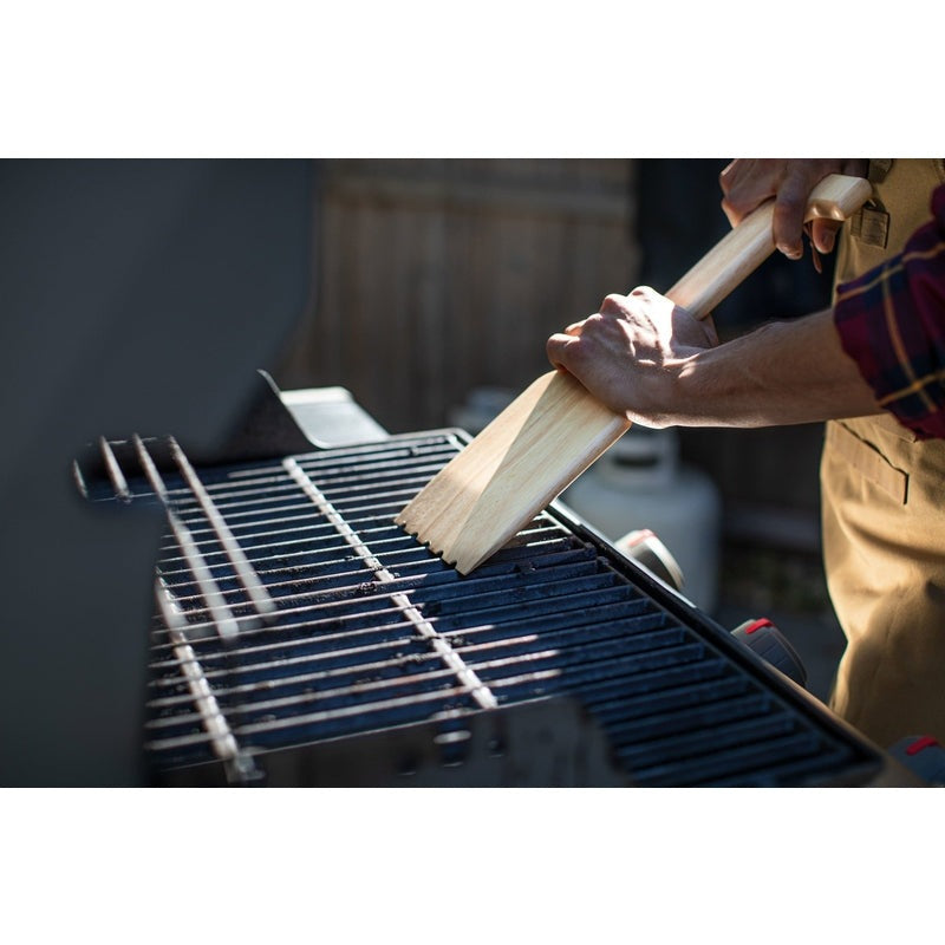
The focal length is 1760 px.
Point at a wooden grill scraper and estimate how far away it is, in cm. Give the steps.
Location: (572, 412)
Edges: (427, 543), (838, 175)
Size in pixels = sqrt((838 - 427)^2 + (543 - 175)^2) = 552 px
Physical size: about 38.0 cm
Depth = focal length * physical size / size in pixels = 1760 * 38.0 / 552 = 121.2 cm
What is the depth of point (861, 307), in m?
0.978
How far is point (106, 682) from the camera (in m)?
0.976
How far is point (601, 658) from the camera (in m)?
1.049
